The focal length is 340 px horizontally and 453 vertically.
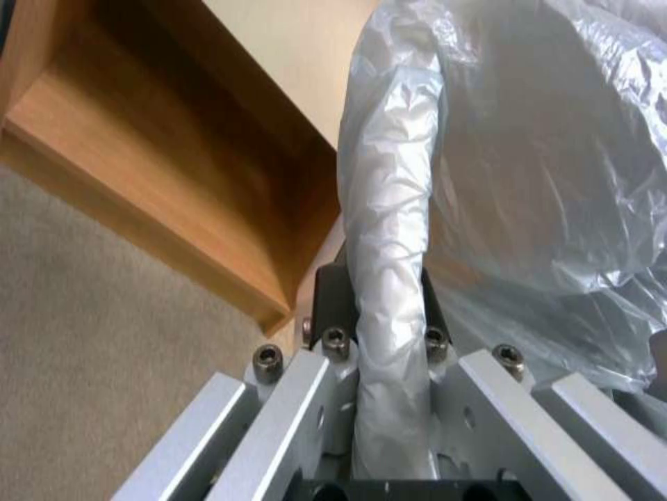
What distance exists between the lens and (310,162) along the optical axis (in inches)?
26.21

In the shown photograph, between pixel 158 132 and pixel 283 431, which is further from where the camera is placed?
pixel 158 132

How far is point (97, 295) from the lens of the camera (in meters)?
0.391

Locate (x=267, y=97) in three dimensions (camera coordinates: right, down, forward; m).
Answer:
(-0.126, -0.218, 0.646)

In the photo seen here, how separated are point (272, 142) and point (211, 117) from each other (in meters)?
0.138

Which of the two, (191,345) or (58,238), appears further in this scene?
(191,345)

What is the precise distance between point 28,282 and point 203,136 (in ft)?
0.880

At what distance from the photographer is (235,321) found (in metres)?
0.530

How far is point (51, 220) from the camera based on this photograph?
0.381 m

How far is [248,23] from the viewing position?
0.287 meters

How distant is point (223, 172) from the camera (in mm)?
539

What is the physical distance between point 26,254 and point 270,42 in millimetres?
307

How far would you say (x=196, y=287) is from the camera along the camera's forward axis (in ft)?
1.631

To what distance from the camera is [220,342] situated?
0.496 m

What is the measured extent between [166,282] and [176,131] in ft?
0.541

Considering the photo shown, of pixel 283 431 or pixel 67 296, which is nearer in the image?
pixel 283 431

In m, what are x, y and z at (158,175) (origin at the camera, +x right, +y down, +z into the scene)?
(-0.228, -0.073, 0.439)

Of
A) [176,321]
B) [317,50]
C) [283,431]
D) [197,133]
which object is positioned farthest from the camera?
[197,133]

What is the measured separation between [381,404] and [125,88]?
0.499 meters

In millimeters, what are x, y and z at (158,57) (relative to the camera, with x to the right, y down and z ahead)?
(-272, -222, 521)

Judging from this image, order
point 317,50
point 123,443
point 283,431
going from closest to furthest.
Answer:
point 283,431 → point 317,50 → point 123,443

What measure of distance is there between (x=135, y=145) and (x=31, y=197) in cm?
11.5

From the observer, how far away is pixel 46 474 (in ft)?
1.003
